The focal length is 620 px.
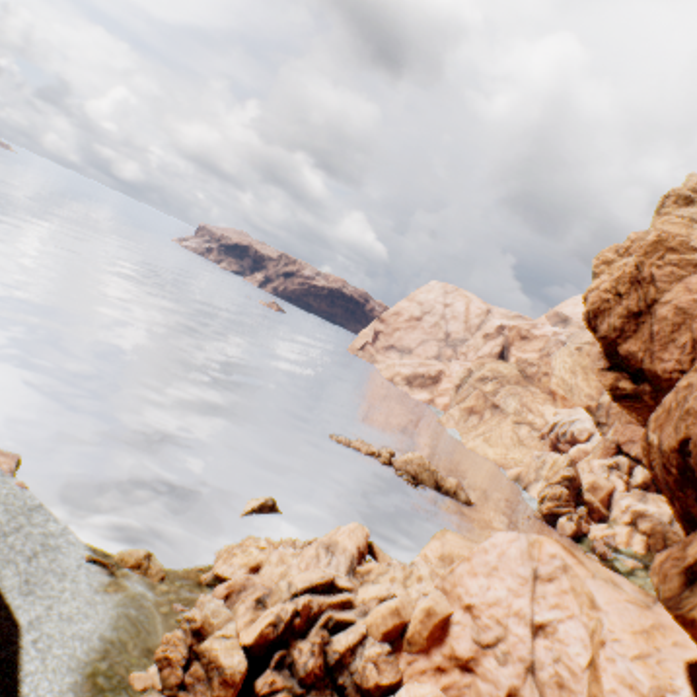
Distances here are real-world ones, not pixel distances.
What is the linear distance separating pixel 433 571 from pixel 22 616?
53.0ft

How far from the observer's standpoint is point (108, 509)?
36375 mm

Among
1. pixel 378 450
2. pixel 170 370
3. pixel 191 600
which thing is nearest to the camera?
pixel 191 600

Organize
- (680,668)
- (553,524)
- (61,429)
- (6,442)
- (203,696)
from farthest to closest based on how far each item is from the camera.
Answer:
(553,524) > (61,429) > (6,442) > (203,696) > (680,668)

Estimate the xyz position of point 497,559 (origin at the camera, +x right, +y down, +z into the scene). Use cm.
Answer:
(604, 822, 2666)

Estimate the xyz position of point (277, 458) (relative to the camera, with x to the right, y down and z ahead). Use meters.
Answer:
(-6.19, 9.18, 57.48)

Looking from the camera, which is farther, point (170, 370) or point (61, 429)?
point (170, 370)

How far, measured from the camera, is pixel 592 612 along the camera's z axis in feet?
78.6

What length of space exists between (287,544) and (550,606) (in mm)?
14421

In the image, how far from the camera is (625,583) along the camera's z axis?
83.7 ft

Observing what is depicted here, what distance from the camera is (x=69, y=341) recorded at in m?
61.4

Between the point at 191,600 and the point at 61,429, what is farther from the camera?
the point at 61,429

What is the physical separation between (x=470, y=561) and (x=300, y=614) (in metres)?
7.15

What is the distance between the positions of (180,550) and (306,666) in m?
12.2

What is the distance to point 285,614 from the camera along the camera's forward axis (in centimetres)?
2699

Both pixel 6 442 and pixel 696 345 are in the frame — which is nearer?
pixel 6 442

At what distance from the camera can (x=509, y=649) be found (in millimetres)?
25272

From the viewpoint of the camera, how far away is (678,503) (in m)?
21.9

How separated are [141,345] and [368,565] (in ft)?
159

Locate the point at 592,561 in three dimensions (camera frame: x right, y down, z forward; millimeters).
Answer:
(9757, 8203, 26253)

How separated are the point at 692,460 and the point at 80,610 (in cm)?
2292

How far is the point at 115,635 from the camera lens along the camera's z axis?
1022 inches

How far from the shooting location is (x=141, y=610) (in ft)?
93.8
